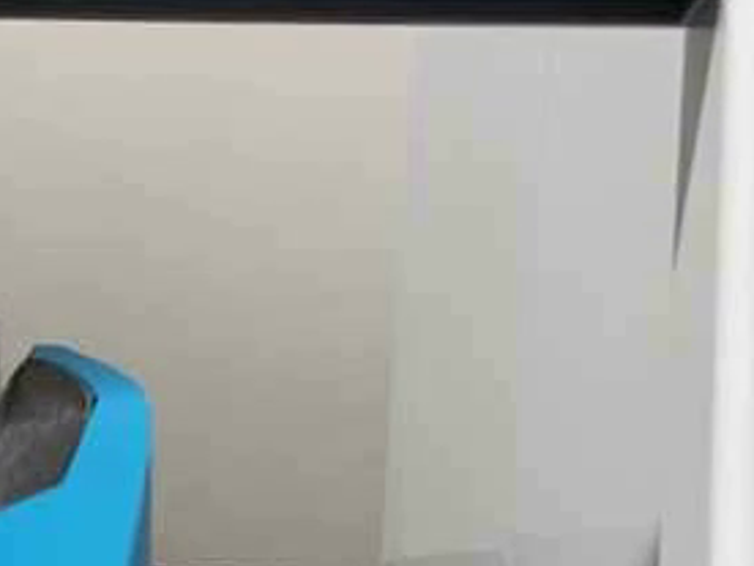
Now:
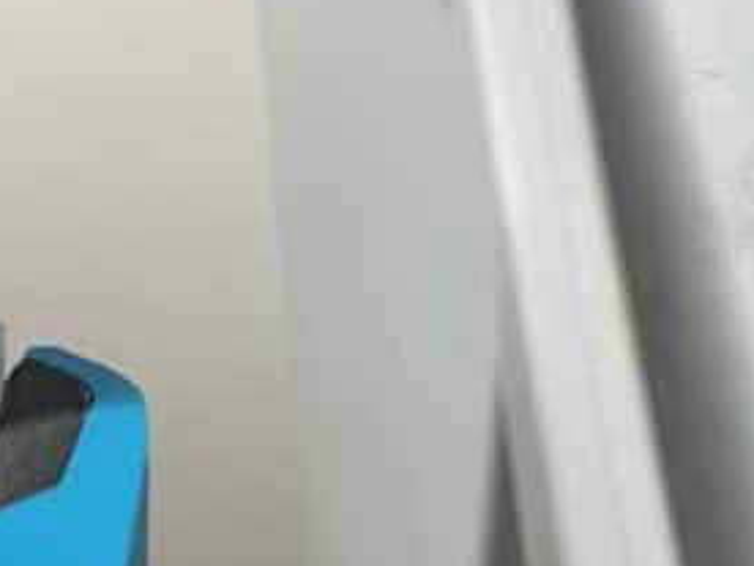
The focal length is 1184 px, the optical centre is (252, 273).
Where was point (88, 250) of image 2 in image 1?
[195, 135]
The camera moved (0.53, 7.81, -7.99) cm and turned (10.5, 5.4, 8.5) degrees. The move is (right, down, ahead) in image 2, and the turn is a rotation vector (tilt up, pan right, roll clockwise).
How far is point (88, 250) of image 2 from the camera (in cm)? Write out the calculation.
Same point in image 1: (195, 135)
Lens distortion: small
With the camera's turn undone = (195, 135) rotated by (-10.5, -5.4, -8.5) degrees = (79, 370)
Disparity in y = 370 − 250 = 120 px
Pixels from centre = 370 − 273 = 97 px
Depth = (focal length × move down − pixels from centre × move ahead) / disparity = (1184 × 7.81 − 97 × (-7.99)) / 120 = (9247.04 − (-775.03)) / 120 = 10022.07 / 120 = 83.5 cm
